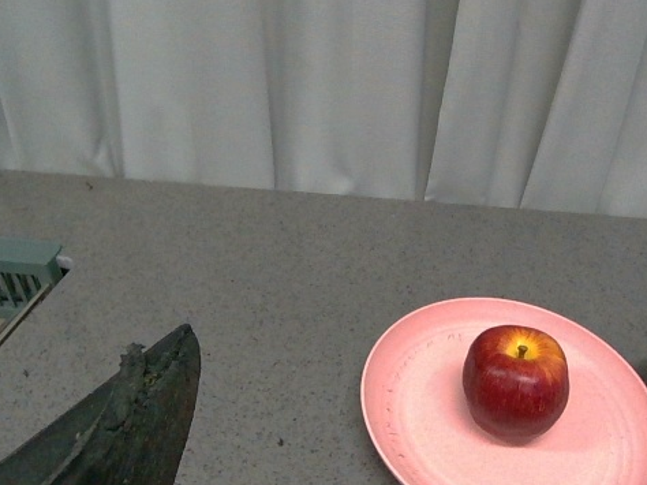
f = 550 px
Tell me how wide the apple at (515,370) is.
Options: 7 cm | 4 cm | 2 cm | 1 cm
7 cm
